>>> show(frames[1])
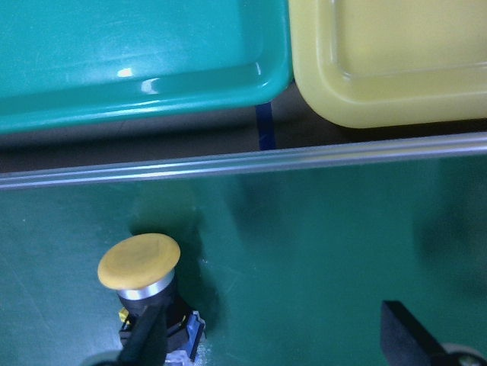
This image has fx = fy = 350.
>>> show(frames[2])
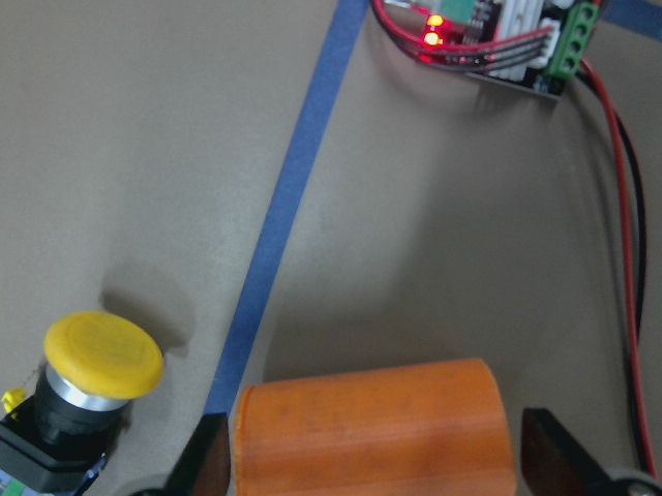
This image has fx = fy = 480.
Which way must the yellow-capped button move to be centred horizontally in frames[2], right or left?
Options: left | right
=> right
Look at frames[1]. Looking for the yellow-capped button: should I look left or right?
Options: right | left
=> left
